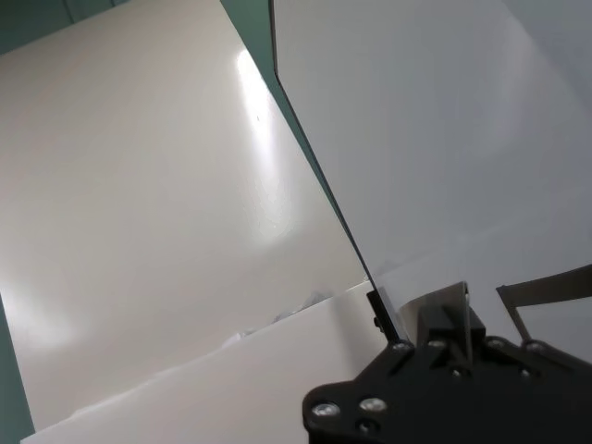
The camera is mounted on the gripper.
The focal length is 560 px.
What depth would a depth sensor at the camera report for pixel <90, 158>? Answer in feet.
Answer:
Around 5.2 ft.
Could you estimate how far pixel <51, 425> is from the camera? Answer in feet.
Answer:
Somewhere near 4.3 ft.
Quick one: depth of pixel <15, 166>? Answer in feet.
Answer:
Somewhere near 5.2 ft.
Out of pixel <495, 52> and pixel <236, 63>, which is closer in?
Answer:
It's pixel <495, 52>.
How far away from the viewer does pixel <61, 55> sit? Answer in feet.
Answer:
The camera is 5.7 ft from pixel <61, 55>.
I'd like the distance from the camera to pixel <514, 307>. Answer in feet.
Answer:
The camera is 1.3 ft from pixel <514, 307>.
